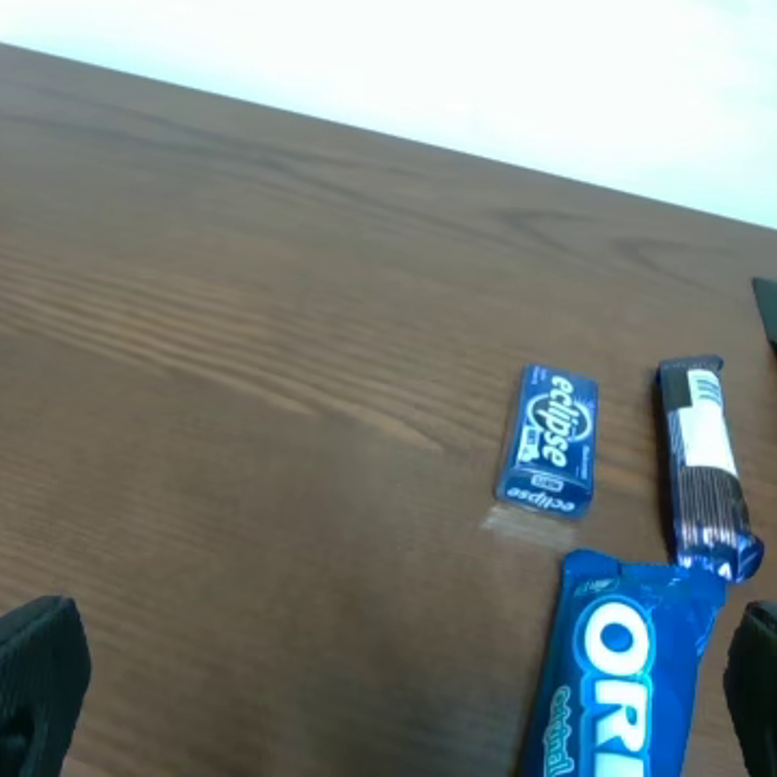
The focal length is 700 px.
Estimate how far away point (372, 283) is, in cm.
42.2
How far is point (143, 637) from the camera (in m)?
0.239
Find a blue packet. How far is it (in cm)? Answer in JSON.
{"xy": [639, 607], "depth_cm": 23.4}
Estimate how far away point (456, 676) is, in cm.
24.6
